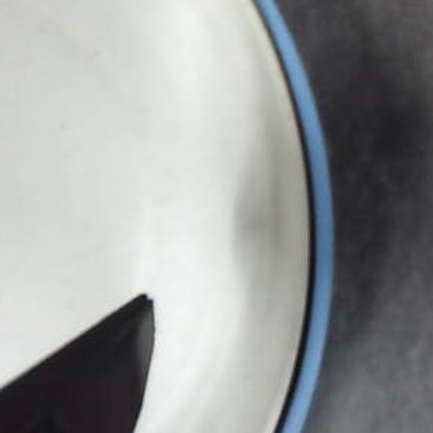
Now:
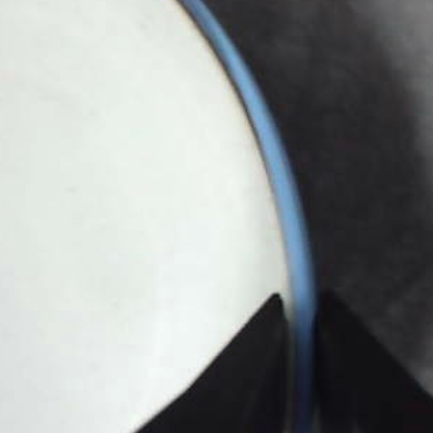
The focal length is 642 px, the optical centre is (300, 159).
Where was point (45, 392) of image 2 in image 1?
out of view
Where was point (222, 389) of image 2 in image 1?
on the gripper
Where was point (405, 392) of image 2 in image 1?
on the gripper
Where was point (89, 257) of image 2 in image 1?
out of view
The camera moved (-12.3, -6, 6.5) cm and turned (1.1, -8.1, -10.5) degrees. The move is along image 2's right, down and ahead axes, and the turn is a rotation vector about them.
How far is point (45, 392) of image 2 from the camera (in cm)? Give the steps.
Match in image 1: out of view, so can't triangulate
Depth by eye: about 16.0 cm
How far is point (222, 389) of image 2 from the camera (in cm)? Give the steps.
Match in image 1: it moves with the camera, so can't triangulate
Depth by eye: about 8.6 cm
